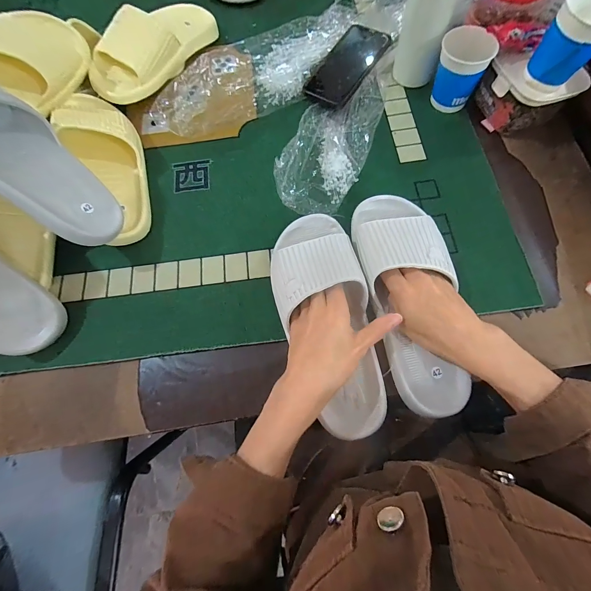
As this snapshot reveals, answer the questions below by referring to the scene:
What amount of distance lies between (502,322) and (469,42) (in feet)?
1.376

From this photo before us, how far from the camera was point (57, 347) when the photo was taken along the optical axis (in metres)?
0.388

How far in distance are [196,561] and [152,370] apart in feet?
0.645

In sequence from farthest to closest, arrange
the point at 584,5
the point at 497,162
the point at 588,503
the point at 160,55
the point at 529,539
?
the point at 160,55 → the point at 497,162 → the point at 584,5 → the point at 588,503 → the point at 529,539

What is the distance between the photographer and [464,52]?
441 millimetres

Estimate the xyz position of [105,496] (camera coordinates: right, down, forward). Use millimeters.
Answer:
(-315, 336, 533)

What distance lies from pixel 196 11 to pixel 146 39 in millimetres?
141

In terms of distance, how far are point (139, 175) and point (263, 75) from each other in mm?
249

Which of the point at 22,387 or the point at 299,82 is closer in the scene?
the point at 22,387

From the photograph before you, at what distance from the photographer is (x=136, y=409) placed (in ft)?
1.196

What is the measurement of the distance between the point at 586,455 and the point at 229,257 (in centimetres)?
41.1

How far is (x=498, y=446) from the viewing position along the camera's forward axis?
328 millimetres

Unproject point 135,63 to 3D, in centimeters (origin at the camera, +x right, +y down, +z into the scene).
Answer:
(-23.3, -34.1, 44.7)

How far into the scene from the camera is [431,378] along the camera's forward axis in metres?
0.324

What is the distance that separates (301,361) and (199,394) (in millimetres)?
150

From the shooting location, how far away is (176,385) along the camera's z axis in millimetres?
367

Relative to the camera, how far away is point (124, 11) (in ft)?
1.459

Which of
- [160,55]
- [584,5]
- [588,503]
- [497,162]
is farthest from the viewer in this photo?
[160,55]

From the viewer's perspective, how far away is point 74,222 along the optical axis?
354 mm

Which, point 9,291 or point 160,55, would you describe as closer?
point 9,291

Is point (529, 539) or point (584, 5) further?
point (584, 5)

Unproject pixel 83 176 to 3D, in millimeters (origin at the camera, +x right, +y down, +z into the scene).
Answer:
(-258, -147, 380)

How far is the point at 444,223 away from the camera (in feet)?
1.292
